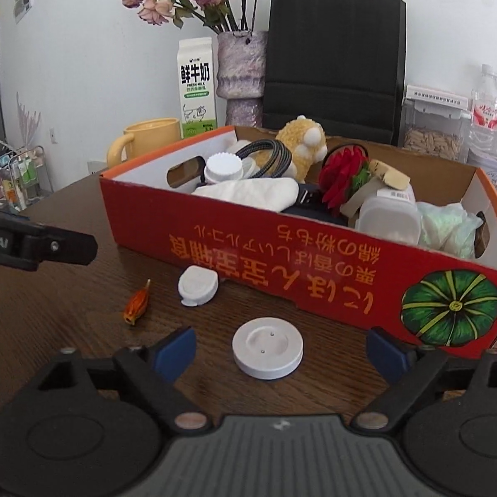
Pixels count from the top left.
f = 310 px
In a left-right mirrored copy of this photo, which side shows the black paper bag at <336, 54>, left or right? Left.
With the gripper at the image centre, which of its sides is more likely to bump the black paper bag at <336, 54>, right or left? Right.
